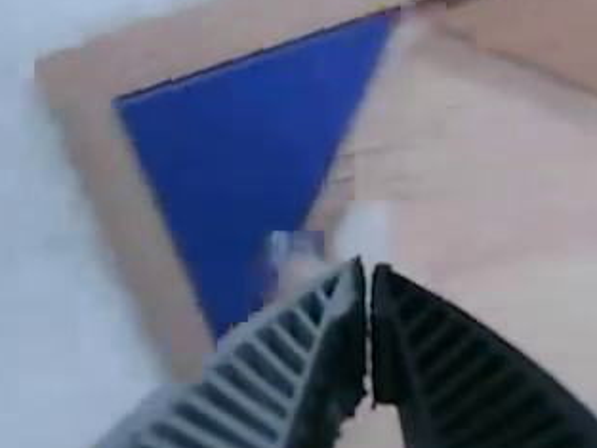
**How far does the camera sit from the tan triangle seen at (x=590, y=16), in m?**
About 0.136 m from the camera.

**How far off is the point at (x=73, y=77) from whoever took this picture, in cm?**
14.7 cm or so.

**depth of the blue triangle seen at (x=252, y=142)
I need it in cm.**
Roughly 14.4 cm from the viewpoint.

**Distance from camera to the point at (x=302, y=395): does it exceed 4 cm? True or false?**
true

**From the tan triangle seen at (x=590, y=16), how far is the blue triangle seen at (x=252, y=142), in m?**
Looks like 0.060 m.

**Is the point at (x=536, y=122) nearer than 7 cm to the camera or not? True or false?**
false

